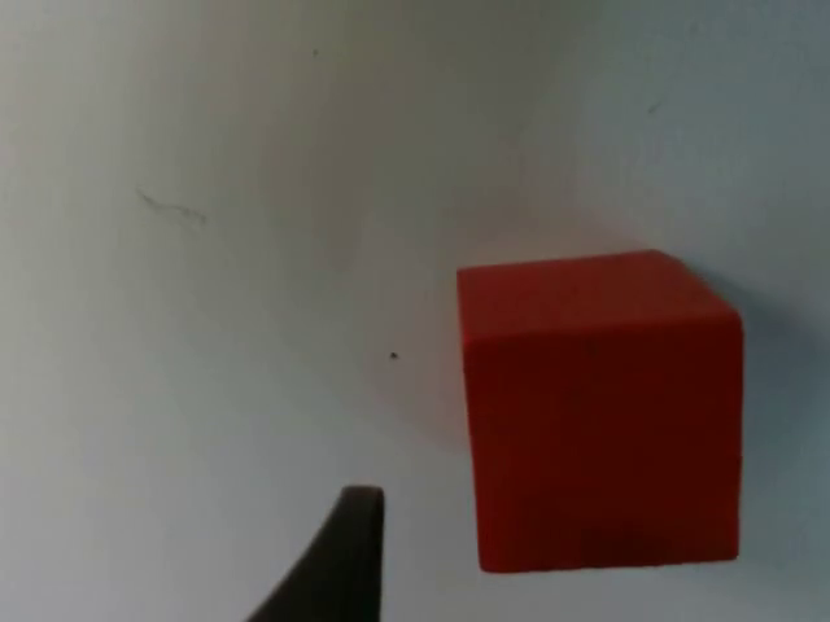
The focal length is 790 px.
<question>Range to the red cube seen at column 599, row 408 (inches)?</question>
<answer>The depth is 5.6 inches.</answer>
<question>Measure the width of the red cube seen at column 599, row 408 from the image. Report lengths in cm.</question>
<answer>Approximately 4.8 centimeters.</answer>
